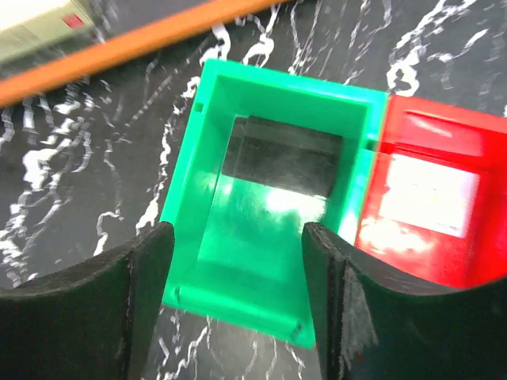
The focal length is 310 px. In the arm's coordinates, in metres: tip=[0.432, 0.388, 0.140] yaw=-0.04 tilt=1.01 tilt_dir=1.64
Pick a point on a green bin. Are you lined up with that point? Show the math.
Green bin: at (277, 154)
Where the gripper would land, going straight down: (263, 228)
Gap right in the image ≈ 0.013 m
Gap up in the image ≈ 0.064 m
Image right, in the arm's axes = (cos(yaw), sin(yaw)) = (cos(-0.04), sin(-0.04)) = (0.999, -0.040)
Image up, in the arm's axes = (-sin(yaw), cos(yaw)) = (0.040, 0.999)
Move = gap right × image right + gap up × image up = 0.013 × (0.999, -0.040) + 0.064 × (0.040, 0.999) = (0.016, 0.063) m
Target = tip + move = (0.432, 0.388) + (0.016, 0.063) = (0.448, 0.451) m
Length of the move = √(0.016² + 0.063²) = 0.065 m
Lined up (within 0.02 m)? 0.065 ≥ 0.02, so no
